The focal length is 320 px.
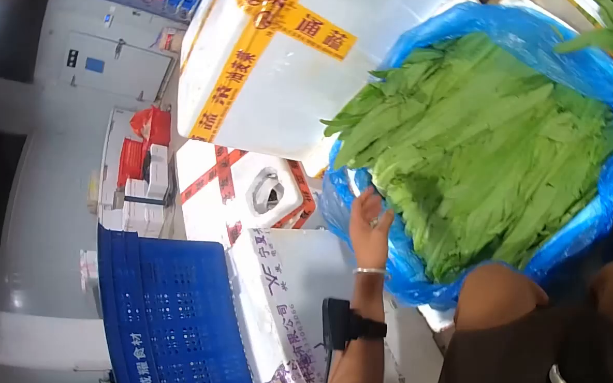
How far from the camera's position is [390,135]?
624 millimetres

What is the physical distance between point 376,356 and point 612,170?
1.505 ft

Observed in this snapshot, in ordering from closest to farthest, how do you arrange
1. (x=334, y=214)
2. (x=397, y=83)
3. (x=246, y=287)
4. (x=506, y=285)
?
(x=506, y=285), (x=397, y=83), (x=246, y=287), (x=334, y=214)

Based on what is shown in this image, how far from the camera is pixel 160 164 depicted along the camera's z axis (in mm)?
3149

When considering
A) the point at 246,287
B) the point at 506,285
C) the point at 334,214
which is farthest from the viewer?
the point at 334,214

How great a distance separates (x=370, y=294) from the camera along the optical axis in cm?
43.0

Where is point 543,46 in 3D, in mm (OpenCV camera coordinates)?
(359, -238, 362)

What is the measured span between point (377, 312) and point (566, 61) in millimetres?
502

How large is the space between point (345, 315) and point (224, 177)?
2.492 feet

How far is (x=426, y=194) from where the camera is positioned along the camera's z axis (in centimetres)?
60.0

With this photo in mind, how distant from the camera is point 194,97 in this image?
57.6 cm

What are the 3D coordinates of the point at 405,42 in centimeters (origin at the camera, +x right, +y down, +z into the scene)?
(18.2, -29.4, 55.5)

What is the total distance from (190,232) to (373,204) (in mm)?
735

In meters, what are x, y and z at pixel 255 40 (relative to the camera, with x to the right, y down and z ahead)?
(-0.100, -0.260, 0.511)

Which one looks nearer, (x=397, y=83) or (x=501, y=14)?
(x=501, y=14)

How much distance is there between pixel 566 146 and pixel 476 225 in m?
0.213

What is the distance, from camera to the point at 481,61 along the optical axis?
0.473 metres

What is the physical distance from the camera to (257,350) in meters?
0.607

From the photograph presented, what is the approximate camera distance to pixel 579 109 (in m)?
0.379

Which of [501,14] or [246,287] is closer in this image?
[501,14]

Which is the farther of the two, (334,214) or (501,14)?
(334,214)

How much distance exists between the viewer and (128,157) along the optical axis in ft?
12.987

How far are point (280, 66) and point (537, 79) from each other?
456 mm
